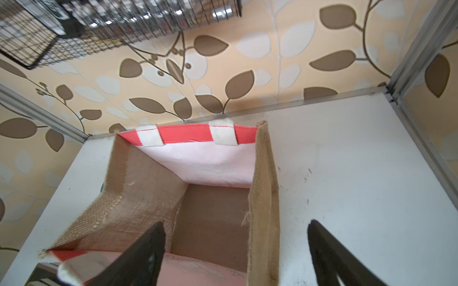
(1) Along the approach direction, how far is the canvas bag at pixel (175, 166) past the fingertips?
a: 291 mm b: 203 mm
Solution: b: 203 mm
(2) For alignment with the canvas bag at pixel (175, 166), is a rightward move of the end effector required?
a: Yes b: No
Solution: b: No
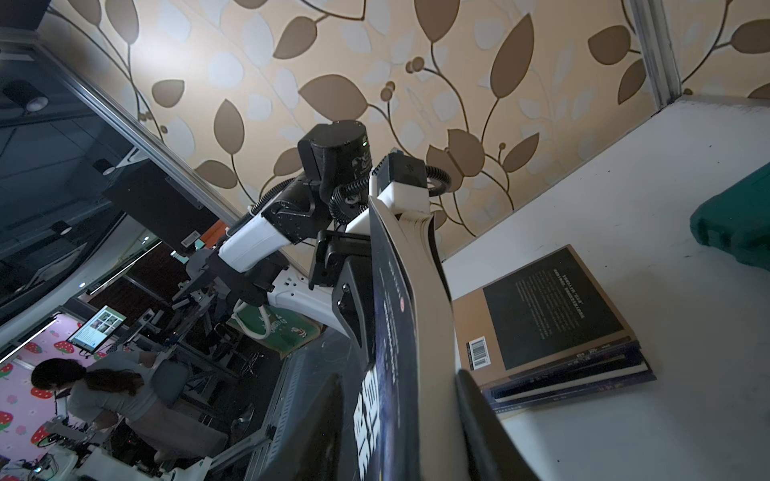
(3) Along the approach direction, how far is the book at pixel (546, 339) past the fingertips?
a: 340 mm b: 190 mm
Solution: b: 190 mm
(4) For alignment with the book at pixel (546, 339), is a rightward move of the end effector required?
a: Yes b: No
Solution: a: Yes
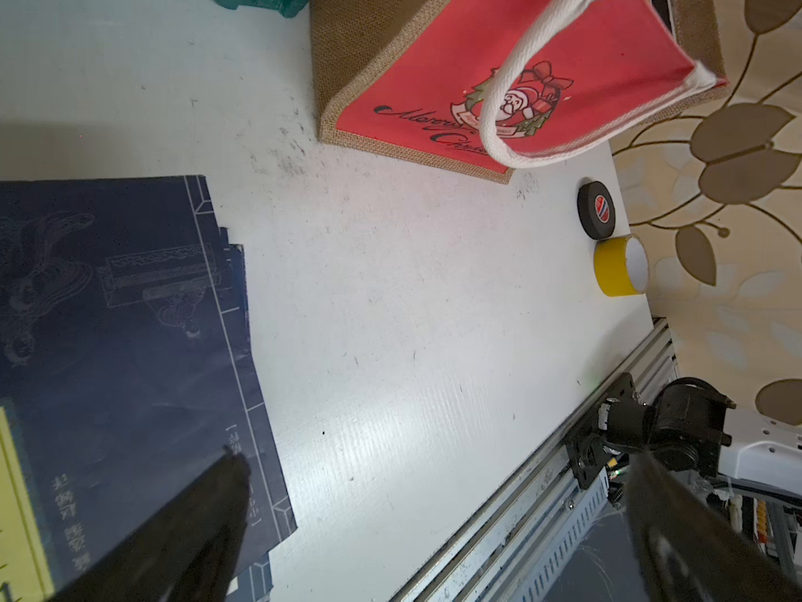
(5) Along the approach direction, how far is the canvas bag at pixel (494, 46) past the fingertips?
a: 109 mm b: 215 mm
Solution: b: 215 mm
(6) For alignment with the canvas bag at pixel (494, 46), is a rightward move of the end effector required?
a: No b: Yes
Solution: b: Yes
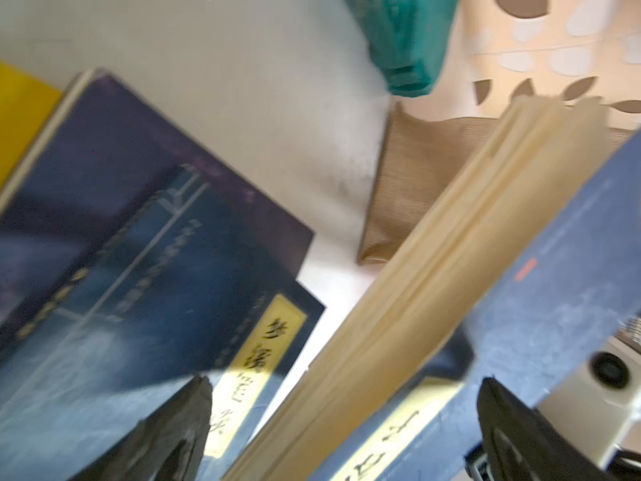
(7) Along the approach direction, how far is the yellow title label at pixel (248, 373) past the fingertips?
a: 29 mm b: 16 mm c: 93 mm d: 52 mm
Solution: d: 52 mm
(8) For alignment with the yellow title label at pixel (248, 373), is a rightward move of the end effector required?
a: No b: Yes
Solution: a: No
